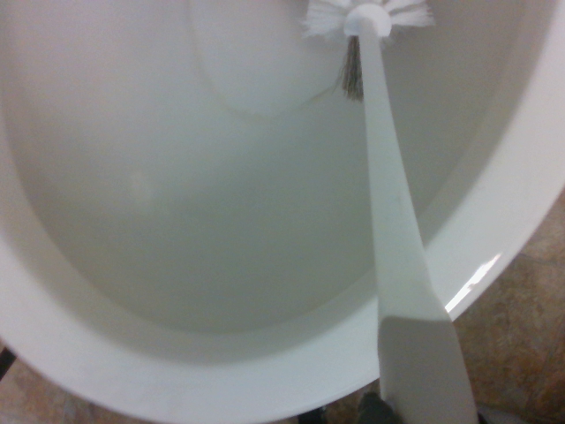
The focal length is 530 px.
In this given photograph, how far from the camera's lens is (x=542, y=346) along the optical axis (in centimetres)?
64.9

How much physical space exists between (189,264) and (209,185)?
67 millimetres

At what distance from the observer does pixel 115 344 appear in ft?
1.039

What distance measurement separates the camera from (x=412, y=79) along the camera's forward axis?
329 millimetres

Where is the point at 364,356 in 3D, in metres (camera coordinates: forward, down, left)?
(0.292, 0.081, -0.043)

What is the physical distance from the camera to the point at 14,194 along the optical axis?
1.061 ft

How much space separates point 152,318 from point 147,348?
0.080ft

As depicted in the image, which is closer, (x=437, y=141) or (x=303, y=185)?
(x=437, y=141)

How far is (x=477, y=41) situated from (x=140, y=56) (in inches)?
9.34

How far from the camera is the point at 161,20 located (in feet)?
1.321

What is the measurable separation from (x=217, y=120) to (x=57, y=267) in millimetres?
166

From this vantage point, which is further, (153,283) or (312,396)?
(153,283)

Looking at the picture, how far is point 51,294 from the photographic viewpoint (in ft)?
1.035

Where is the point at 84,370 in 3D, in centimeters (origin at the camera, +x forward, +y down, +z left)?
(31.0, 9.4, 11.5)

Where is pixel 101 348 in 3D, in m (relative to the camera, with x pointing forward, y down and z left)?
(0.314, 0.083, 0.107)

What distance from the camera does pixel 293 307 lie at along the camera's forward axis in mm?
330

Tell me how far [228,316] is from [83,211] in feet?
0.408

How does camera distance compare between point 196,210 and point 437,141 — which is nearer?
point 437,141

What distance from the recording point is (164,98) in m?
0.411

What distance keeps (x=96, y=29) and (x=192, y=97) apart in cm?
8.3

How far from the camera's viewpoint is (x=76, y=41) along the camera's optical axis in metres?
0.362
